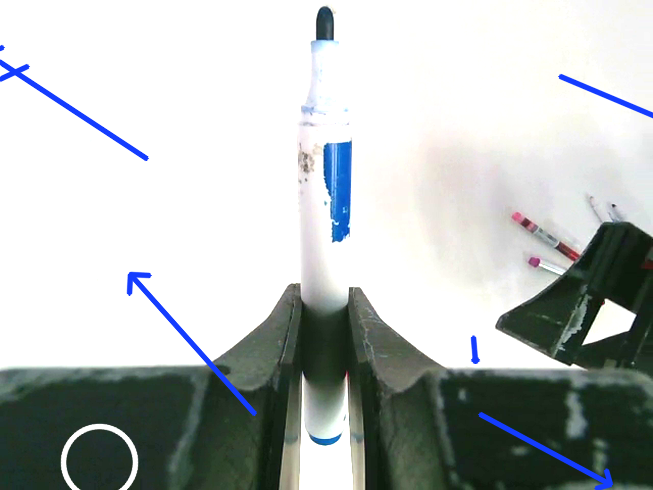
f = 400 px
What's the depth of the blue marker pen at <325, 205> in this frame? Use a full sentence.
The range from the camera to the blue marker pen at <325, 205> is 108 millimetres.
